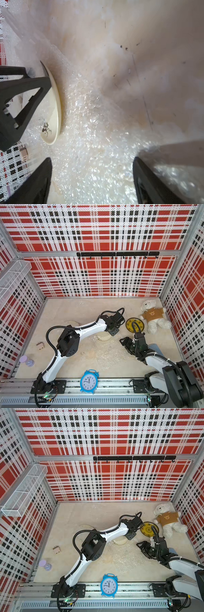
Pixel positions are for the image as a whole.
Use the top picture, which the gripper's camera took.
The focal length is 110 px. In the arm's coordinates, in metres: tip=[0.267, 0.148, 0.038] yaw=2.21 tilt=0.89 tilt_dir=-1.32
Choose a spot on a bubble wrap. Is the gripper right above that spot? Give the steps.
Bubble wrap: pixel (94, 132)
Going straight down, the gripper lands at: (115, 149)
Gap right in the image ≈ -0.032 m
Gap up in the image ≈ 0.007 m
Image right, in the arm's axes = (cos(yaw), sin(yaw)) = (cos(2.21), sin(2.21)) = (-0.597, 0.803)
Image up, in the arm's axes = (-sin(yaw), cos(yaw)) = (-0.803, -0.597)
Move = gap right × image right + gap up × image up = -0.032 × (-0.597, 0.803) + 0.007 × (-0.803, -0.597) = (0.013, -0.030) m
Goal = tip + move = (0.267, 0.148) + (0.013, -0.030) = (0.280, 0.118) m
Distance to move = √(0.013² + (-0.030)²) = 0.033 m
Lined up (within 0.02 m)? 0.033 ≥ 0.02, so no
